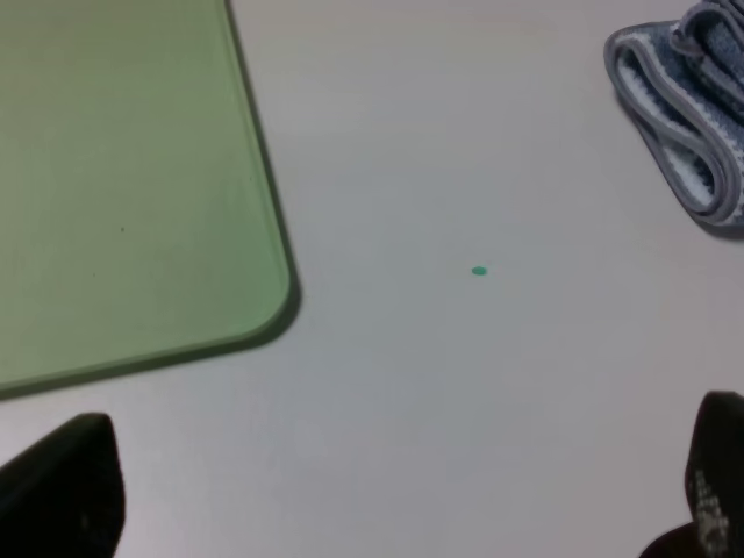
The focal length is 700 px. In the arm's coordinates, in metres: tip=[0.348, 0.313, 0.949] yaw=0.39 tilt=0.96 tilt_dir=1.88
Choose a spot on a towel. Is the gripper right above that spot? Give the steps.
Towel: pixel (686, 105)
Going straight down, the gripper lands: below the image
Gap right in the image ≈ 0.201 m
Gap up in the image ≈ 0.270 m
Image right, in the arm's axes = (cos(yaw), sin(yaw)) = (cos(0.39), sin(0.39)) = (0.925, 0.380)
Image up, in the arm's axes = (-sin(yaw), cos(yaw)) = (-0.380, 0.925)
Move = gap right · image right + gap up · image up = 0.201 · (0.925, 0.380) + 0.270 · (-0.380, 0.925) = (0.083, 0.326) m
Target = tip + move = (0.348, 0.313) + (0.083, 0.326) = (0.431, 0.639) m
Length of the move = √(0.083² + 0.326²) = 0.336 m
Lined up (within 0.02 m)? 0.336 ≥ 0.02, so no
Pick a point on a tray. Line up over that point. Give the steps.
Tray: pixel (117, 174)
Going straight down, the gripper lands: below the image
Gap right in the image ≈ -0.131 m
Gap up in the image ≈ 0.236 m
Image right, in the arm's axes = (cos(yaw), sin(yaw)) = (cos(0.39), sin(0.39)) = (0.925, 0.380)
Image up, in the arm's axes = (-sin(yaw), cos(yaw)) = (-0.380, 0.925)
Move = gap right · image right + gap up · image up = -0.131 · (0.925, 0.380) + 0.236 · (-0.380, 0.925) = (-0.211, 0.169) m
Target = tip + move = (0.348, 0.313) + (-0.211, 0.169) = (0.137, 0.482) m
Length of the move = √((-0.211)² + 0.169²) = 0.270 m
Lined up already (within 0.02 m)? 0.270 ≥ 0.02, so no
